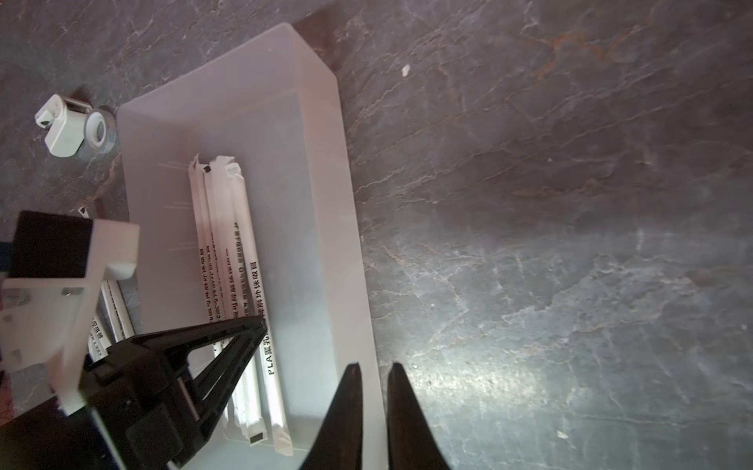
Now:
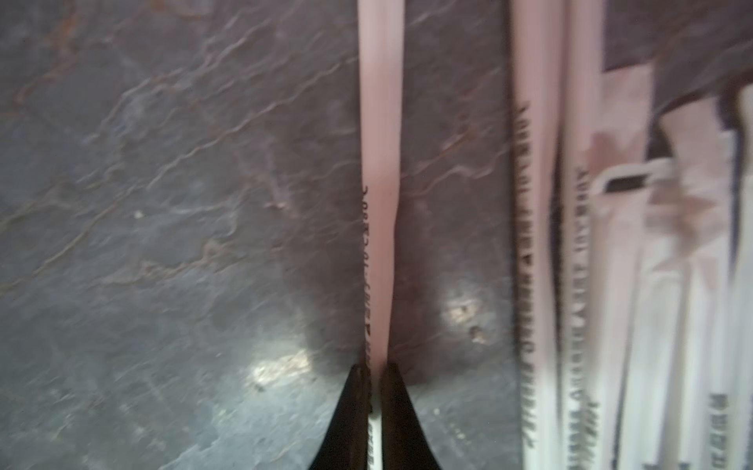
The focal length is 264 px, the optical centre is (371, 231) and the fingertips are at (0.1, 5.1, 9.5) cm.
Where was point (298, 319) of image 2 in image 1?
[639, 235]
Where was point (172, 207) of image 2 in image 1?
[573, 157]
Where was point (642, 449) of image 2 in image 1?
out of view
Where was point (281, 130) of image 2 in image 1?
[661, 121]
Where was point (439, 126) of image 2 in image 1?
out of view
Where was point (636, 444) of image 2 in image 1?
out of view
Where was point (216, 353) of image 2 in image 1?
[570, 247]
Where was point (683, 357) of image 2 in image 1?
out of view
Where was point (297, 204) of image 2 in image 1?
[660, 163]
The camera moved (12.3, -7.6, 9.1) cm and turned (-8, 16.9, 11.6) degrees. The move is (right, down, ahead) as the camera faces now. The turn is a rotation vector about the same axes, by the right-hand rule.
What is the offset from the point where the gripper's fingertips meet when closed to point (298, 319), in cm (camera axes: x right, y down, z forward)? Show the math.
Match in image 1: (639, 235)
Lens distortion: small
With the camera's turn undone = (639, 235) rotated by (8, -16.9, -11.6) degrees = (511, 164)
Parallax in x = 511 − 298 = 213 px
Pixels from centre = 511 − 371 = 140 px
Depth = (focal length × move right − pixels from centre × move ahead) ÷ parallax = (264 × 12.3 − 140 × 9.1) ÷ 213 = (3247.2 − 1274) ÷ 213 = 1973.2 ÷ 213 = 9.3 cm
Right of the camera ≈ -2.6 cm
Down from the camera ≈ 2.9 cm
From the fingertips = (right, down, depth) − fingertips = (-2.6, 2.9, 9.3) − (0.1, 5.1, 9.5) = (-2.7, -2.2, -0.2) cm
Between the fingers? no
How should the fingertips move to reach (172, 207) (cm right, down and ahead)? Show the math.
Match in image 1: (573, 157)
Lens distortion: small
With the camera's turn undone = (573, 157) rotated by (8, -16.9, -11.6) degrees = (458, 101)
Parallax in x = 458 − 172 = 286 px
Pixels from centre = 458 − 371 = 87 px
Depth = (focal length × move right − pixels from centre × move ahead) ÷ parallax = (264 × 12.3 − 87 × 9.1) ÷ 286 = (3247.2 − 791.7) ÷ 286 = 2455.5 ÷ 286 = 8.6 cm
Right of the camera = (x − centre x) × depth ÷ focal length = (172 − 371) × 8.6 ÷ 264 = -6.5 cm
Down from the camera = (y − centre y) × depth ÷ focal length = (207 − 231) × 8.6 ÷ 264 = -0.8 cm
From the fingertips = (right, down, depth) − fingertips = (-6.5, -0.8, 8.6) − (0.1, 5.1, 9.5) = (-6.6, -5.9, -0.9) cm
Between the fingers? no
